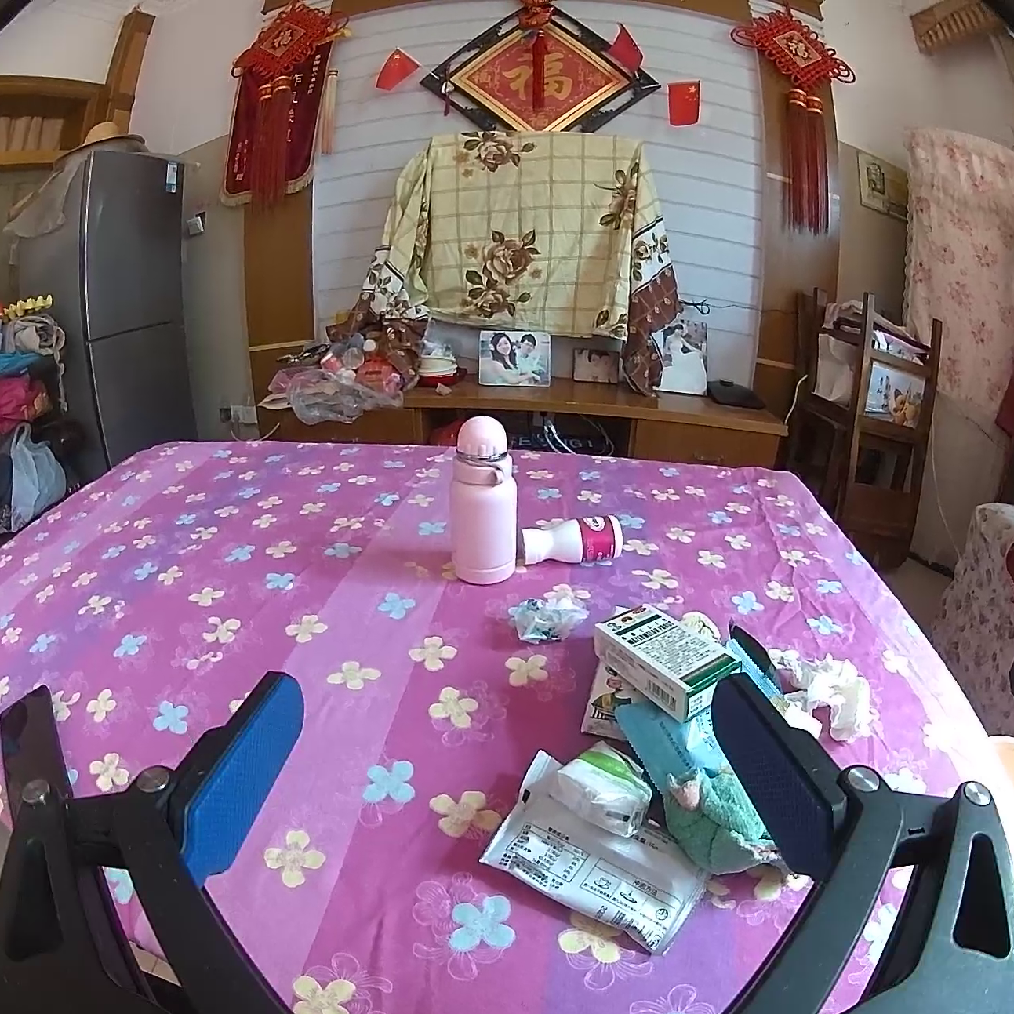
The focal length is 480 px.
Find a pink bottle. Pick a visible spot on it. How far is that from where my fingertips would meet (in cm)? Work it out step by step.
Where the fingertips would meet: at (503, 664), depth ≈ 13.1 cm
Pink bottle: at (485, 490), depth ≈ 45.5 cm
Forward = object depth - fingertip depth = 45.5 - 13.1 = 32.4 cm
Right of the fingertips ≈ -1.7 cm
Down from the fingertips ≈ -8.0 cm
Total distance = √(forward² + right² + down²) = √(32.4² + (-1.7)² + (-8.0)²) = 33.4 cm
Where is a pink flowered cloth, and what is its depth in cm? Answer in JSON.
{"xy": [201, 568], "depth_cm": 51.3}
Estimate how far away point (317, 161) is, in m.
1.369
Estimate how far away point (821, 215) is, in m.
1.237
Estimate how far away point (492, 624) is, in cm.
44.4
